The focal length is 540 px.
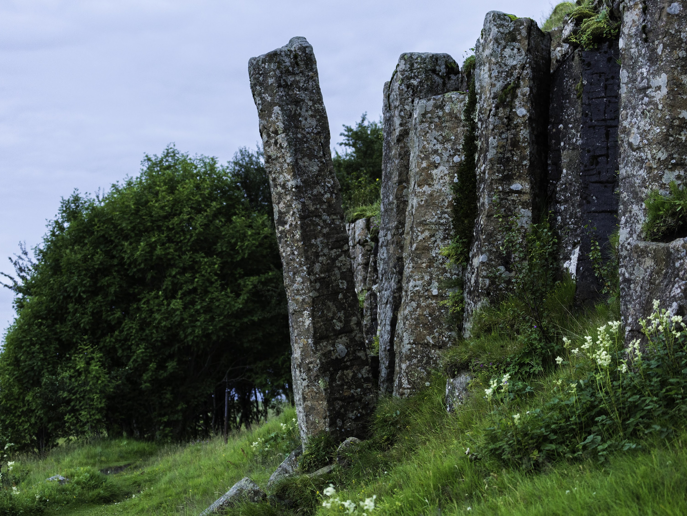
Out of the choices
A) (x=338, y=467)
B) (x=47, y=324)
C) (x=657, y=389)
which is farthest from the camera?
(x=47, y=324)

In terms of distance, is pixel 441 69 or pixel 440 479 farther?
pixel 441 69

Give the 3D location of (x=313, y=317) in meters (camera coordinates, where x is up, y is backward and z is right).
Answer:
(-0.91, -8.19, -0.46)

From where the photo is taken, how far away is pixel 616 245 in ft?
20.6

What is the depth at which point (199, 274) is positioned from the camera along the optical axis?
67.2ft

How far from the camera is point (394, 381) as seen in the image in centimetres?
837

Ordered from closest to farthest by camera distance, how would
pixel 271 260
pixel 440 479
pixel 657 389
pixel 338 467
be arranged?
pixel 657 389 < pixel 440 479 < pixel 338 467 < pixel 271 260

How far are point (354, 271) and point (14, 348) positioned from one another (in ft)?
42.6

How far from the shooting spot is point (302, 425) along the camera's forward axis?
8.29 m

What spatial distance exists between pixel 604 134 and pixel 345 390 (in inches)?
199

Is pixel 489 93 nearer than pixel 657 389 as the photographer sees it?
No

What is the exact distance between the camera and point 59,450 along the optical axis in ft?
54.6

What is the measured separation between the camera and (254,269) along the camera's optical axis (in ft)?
74.6

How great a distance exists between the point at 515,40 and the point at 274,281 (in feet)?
52.7

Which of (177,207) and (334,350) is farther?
(177,207)

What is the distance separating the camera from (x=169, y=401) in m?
20.0

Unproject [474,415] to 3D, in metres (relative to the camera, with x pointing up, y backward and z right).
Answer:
(-1.59, -5.45, 1.33)

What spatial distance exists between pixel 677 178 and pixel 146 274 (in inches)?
743

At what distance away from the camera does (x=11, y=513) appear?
9505 mm

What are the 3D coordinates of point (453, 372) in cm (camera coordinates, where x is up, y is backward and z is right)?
(-145, -681, 139)

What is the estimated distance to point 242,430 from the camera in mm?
15568

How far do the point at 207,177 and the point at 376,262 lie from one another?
44.3 feet

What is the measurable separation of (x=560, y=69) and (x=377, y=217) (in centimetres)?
671
